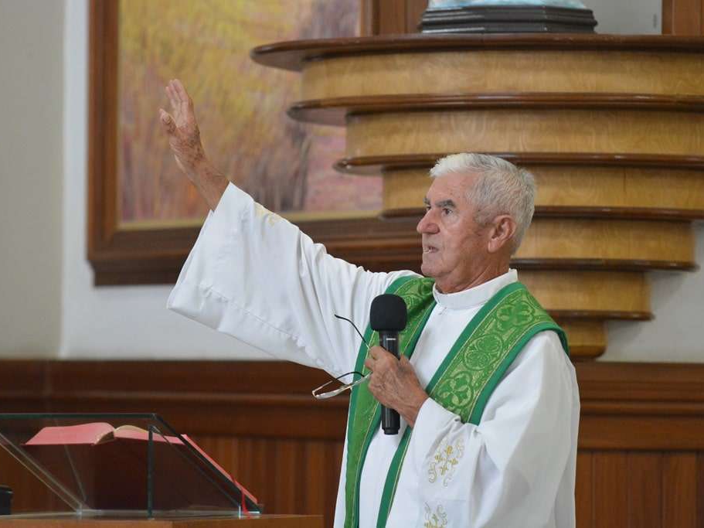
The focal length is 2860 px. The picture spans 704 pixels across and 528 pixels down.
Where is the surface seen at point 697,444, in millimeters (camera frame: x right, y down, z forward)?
(1153, 604, 9543)

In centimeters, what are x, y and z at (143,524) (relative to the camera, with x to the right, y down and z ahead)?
(-40, 50, 544)

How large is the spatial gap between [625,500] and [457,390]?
356 cm

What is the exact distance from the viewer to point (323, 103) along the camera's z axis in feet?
29.0

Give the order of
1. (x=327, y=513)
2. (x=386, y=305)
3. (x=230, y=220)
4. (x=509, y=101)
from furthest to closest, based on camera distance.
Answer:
1. (x=327, y=513)
2. (x=509, y=101)
3. (x=230, y=220)
4. (x=386, y=305)

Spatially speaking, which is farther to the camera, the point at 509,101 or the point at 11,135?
the point at 11,135

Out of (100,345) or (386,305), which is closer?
(386,305)

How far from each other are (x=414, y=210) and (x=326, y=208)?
2729mm

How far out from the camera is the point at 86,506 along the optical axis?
20.8ft

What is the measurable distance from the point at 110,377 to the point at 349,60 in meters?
4.02

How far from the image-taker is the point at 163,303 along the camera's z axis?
486 inches

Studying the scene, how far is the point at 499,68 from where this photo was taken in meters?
8.53

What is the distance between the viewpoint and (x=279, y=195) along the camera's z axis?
11923mm

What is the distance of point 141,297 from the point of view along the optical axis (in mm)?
12573

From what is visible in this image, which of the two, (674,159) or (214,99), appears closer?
(674,159)

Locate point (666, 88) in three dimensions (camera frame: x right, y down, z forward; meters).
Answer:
(0.93, -0.52, 8.45)

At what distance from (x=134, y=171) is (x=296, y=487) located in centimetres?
228

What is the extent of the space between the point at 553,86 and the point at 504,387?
8.46 feet

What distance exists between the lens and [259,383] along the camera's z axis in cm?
1145

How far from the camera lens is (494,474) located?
19.0ft

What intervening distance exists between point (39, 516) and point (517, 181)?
1339mm

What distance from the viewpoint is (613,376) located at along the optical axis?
31.6ft

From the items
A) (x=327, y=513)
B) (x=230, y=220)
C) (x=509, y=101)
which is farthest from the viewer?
(x=327, y=513)
